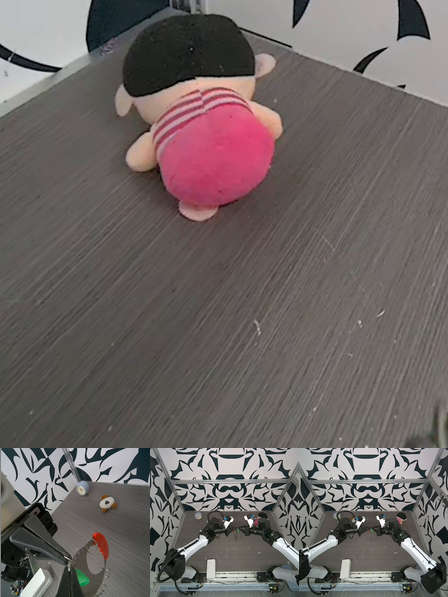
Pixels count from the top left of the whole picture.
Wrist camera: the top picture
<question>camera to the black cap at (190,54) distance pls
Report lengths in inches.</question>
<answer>About 22 inches from the camera.</answer>
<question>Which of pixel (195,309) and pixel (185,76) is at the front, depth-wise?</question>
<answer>Pixel (195,309), by the look of it.</answer>
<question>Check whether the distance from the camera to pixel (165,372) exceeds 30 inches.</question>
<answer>No.</answer>
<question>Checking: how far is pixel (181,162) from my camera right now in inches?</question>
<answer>I'd say 20 inches.</answer>
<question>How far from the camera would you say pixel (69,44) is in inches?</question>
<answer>Estimated at 28 inches.</answer>
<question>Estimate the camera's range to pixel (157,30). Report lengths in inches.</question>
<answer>It's roughly 22 inches from the lens.</answer>
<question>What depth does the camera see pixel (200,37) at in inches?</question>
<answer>22 inches.</answer>
